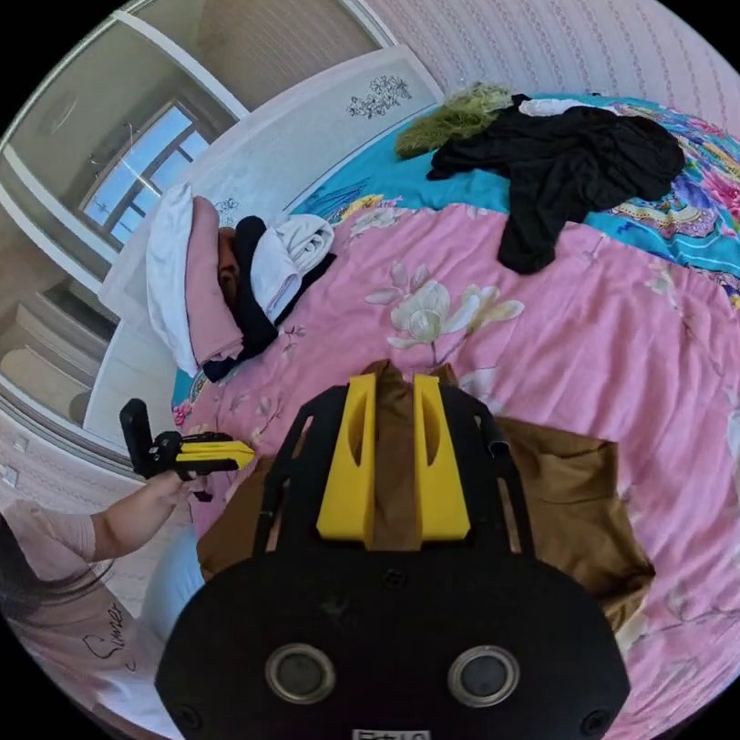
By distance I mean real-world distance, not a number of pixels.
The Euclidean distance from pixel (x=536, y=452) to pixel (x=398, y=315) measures 238 mm.
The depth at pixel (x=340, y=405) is 98 mm.
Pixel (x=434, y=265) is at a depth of 341 mm.
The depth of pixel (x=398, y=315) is 339 mm.
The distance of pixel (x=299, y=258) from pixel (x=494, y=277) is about 382 mm.
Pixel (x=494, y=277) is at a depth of 278 mm.
